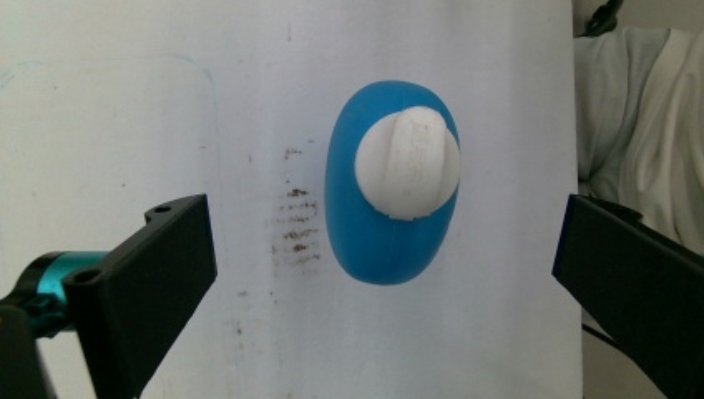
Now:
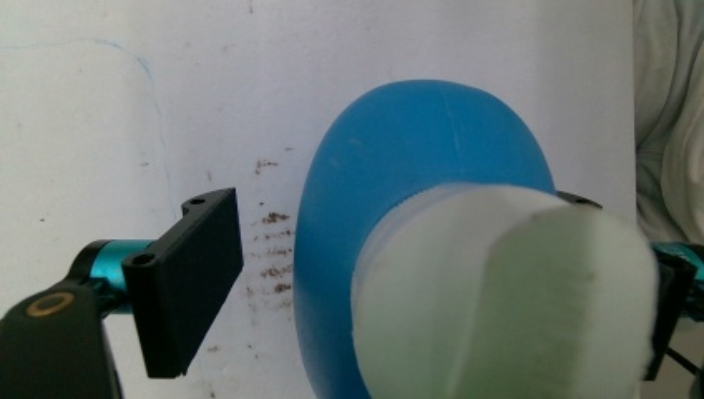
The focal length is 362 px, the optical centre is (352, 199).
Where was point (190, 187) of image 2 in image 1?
[234, 166]
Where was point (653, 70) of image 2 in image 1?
[609, 99]
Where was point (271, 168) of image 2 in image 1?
[297, 155]
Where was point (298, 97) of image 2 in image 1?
[319, 103]
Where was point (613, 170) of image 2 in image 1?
[560, 170]
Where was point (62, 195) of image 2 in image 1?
[139, 167]
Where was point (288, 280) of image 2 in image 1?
[304, 241]
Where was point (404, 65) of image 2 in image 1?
hidden
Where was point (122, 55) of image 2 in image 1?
[193, 67]
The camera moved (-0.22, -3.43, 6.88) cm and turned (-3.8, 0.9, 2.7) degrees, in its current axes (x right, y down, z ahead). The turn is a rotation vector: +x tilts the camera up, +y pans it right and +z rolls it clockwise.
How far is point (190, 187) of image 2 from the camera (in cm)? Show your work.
Match in image 1: (234, 166)
Lens distortion: small
Corrected for the turn = (234, 166) rotated by (3.8, -0.9, -2.7) degrees = (225, 147)
Disparity in y = 147 − 187 = -40 px
Pixels from centre = 147 − 199 = -52 px
Depth = (focal length × move down − pixels from centre × move ahead) / disparity = (362 × (-3.43) − (-52) × 6.88) / (-40) = (-1241.66 − (-357.76)) / (-40) = -883.9 / (-40) = 22.1 cm
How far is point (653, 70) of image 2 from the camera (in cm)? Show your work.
Match in image 1: (609, 99)
Lens distortion: small
Corrected for the turn = (609, 99) rotated by (3.8, -0.9, -2.7) degrees = (600, 62)
Disparity in x = 600 − 653 = -53 px
Pixels from centre = 600 − 352 = 248 px
Depth = (focal length × move right − pixels from centre × move ahead) / disparity = (362 × (-0.22) − 248 × 6.88) / (-53) = (-79.64 − 1706.24) / (-53) = -1785.88 / (-53) = 33.7 cm
